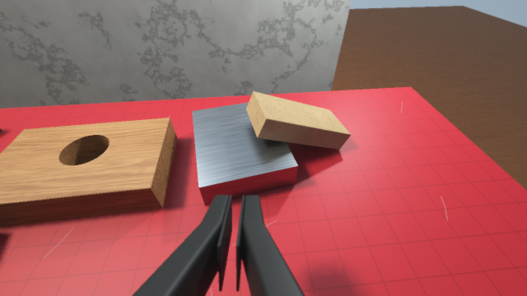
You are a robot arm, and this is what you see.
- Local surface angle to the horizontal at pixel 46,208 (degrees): 90
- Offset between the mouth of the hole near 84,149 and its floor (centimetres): 2.7
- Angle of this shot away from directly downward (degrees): 46
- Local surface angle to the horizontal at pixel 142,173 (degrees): 0
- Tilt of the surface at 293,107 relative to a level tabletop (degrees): 23
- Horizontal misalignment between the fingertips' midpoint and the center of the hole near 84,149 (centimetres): 20.3
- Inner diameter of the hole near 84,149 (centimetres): 4.6
